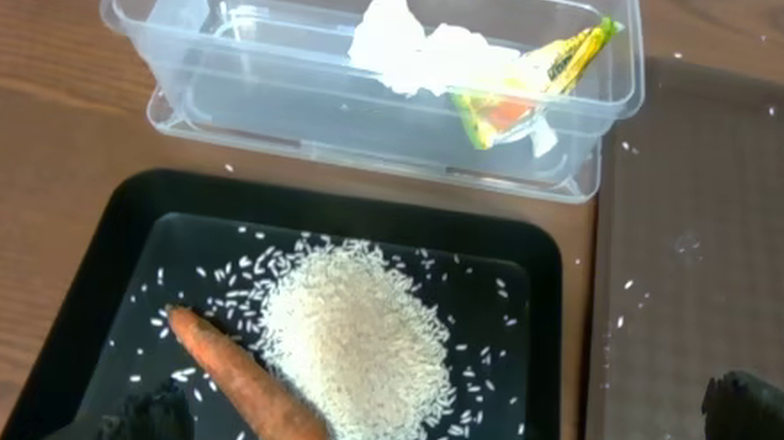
Counting only the direction the gripper points, the white tissue is ahead of the jaw tips by 37 centimetres.
The hand is nearer to either the yellow-green wrapper or the black tray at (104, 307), and that one is the black tray.
Measured along the approach axis, the fingertips are short of the orange carrot stick by 16 centimetres.
The arm's lateral step to align the jaws with the orange carrot stick is 11 centimetres to the left.
The lateral shift required before the jaws line up with the white tissue is 3 centimetres to the left.
